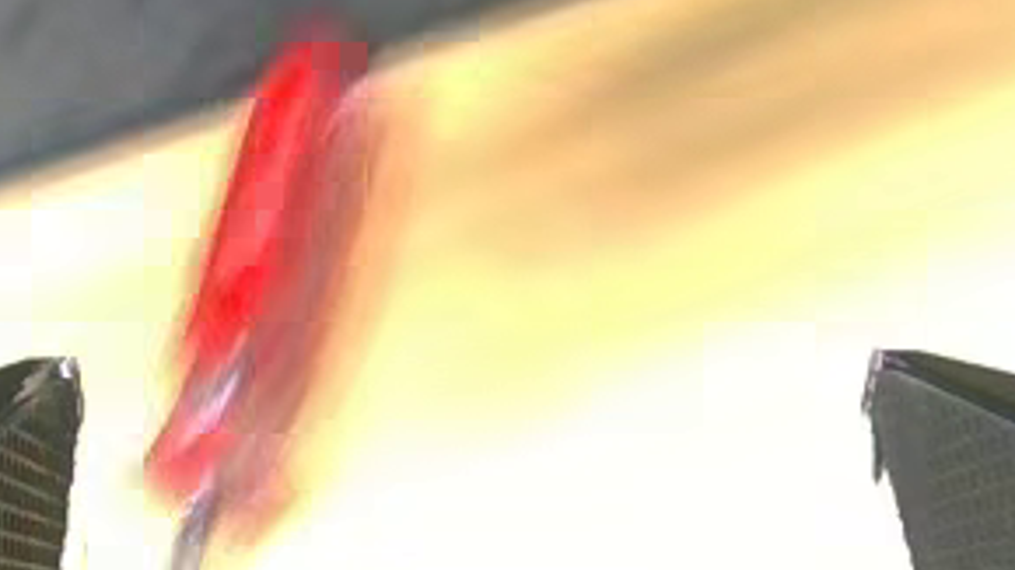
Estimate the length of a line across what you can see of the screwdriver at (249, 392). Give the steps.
Real span ~ 2.0 cm
Opposite edges: (183, 374), (298, 406)
Span in the image = sqrt((298 - 183)**2 + (406 - 374)**2) = 119 px
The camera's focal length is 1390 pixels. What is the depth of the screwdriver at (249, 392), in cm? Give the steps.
Depth = focal length * real span / span in the image = 1390 * 2.0 / 119 = 23.4 cm
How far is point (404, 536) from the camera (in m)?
0.214
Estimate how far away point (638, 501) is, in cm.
21.1
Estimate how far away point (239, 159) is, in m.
0.238
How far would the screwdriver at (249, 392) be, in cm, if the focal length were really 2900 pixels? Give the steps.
Depth = focal length * real span / span in the image = 2900 * 2.0 / 119 = 48.7 cm
